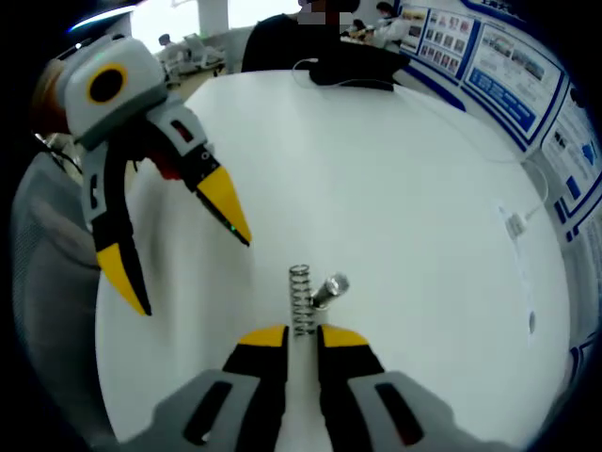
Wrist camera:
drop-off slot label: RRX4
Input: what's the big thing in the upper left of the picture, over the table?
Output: It's another robot gripper with yellow-tipped fingers.
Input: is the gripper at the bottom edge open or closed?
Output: open, slightly
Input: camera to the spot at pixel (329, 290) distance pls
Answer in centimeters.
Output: 9.3 cm.
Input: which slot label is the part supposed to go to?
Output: It should go to the slot labelled RRX4.
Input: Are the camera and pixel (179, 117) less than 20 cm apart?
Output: Yes.
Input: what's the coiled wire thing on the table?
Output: It's a metal spring.
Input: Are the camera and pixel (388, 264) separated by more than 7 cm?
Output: Yes.
